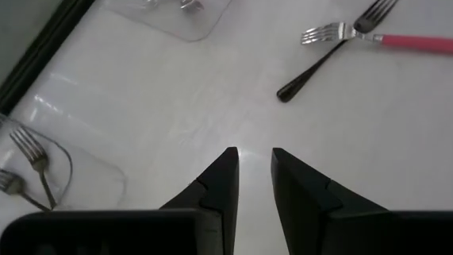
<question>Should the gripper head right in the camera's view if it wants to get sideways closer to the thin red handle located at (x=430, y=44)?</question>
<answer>yes</answer>
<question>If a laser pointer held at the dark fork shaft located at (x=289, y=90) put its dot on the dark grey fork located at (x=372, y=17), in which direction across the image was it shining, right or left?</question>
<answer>right</answer>
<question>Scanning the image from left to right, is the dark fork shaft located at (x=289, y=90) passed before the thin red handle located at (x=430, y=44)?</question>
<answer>yes</answer>
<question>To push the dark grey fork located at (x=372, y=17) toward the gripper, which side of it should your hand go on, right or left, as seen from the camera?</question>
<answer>right</answer>
